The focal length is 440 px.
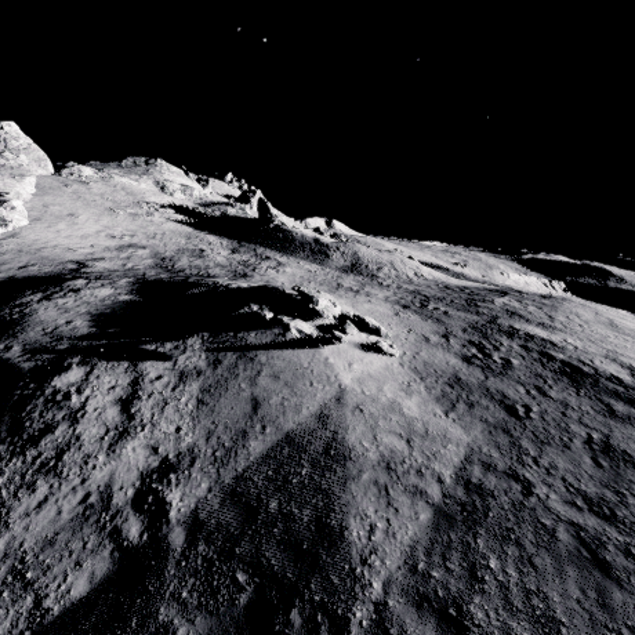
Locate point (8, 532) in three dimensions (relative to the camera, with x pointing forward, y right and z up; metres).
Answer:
(8.39, -5.23, -3.62)

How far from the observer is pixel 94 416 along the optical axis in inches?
437

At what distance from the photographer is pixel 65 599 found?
764 cm

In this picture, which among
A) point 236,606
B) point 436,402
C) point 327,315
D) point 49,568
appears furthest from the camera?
point 327,315

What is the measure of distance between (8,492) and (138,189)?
56670 millimetres

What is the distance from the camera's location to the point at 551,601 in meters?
7.28

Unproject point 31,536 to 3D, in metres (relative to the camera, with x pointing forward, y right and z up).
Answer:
(8.39, -4.87, -3.70)

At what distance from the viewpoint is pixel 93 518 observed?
887cm

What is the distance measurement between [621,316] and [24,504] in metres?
37.7

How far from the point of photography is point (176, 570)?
8.03 meters

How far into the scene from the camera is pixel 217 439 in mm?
11208

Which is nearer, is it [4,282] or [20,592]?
[20,592]

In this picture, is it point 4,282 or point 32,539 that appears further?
point 4,282

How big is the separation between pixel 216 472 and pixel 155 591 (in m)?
2.78

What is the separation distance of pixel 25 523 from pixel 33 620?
69.5 inches

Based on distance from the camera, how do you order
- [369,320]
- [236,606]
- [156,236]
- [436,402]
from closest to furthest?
1. [236,606]
2. [436,402]
3. [369,320]
4. [156,236]

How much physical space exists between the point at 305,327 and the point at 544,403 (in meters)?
8.04

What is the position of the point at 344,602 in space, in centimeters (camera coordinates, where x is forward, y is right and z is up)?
(743, 46, -445)

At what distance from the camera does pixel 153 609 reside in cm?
737

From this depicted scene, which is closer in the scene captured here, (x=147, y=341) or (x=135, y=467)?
(x=135, y=467)

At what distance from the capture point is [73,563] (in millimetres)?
8122

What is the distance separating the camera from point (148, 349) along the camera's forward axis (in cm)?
1412

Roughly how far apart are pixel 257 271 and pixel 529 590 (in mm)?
29752
